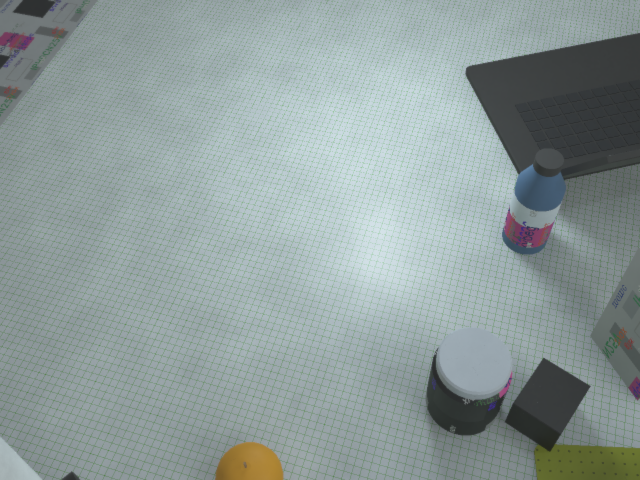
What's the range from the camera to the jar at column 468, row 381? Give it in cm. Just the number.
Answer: 68.7
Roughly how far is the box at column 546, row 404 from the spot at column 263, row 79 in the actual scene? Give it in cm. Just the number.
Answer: 62.2
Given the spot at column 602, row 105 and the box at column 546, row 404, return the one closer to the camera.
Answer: box at column 546, row 404
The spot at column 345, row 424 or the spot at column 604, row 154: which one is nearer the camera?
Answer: spot at column 345, row 424
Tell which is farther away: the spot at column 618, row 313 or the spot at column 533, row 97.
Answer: spot at column 533, row 97
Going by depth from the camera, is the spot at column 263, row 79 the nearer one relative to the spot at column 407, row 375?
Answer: no
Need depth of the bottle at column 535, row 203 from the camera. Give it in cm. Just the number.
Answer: 81.4
